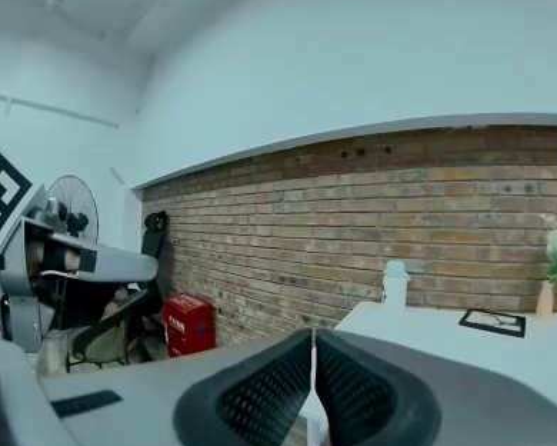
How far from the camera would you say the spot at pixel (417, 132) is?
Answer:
68.9 cm
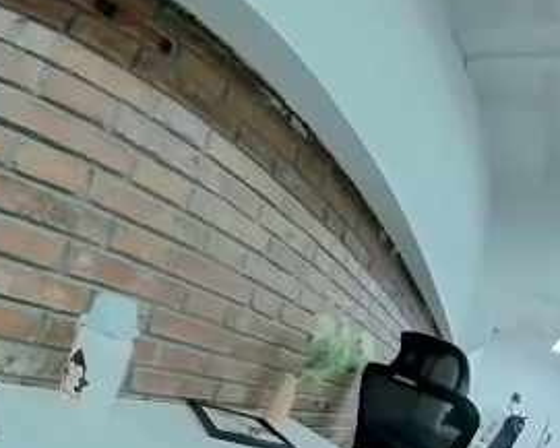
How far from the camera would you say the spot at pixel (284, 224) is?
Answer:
78.0 cm
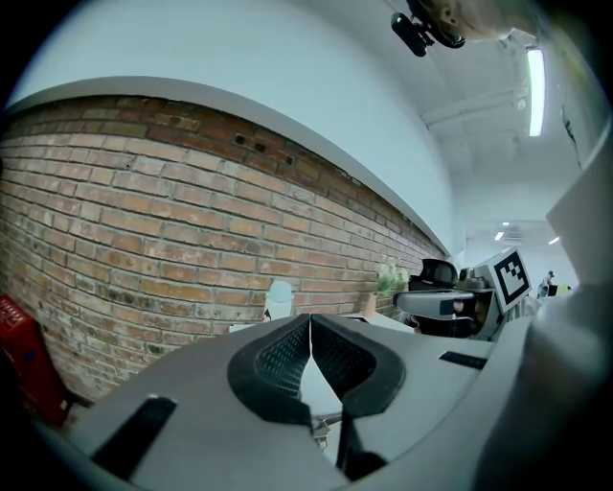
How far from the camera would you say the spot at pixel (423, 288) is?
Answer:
84.9 cm
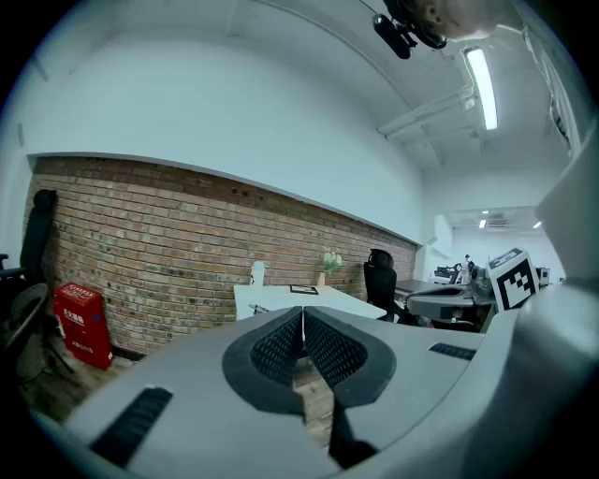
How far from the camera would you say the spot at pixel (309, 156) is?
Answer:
97.1 cm
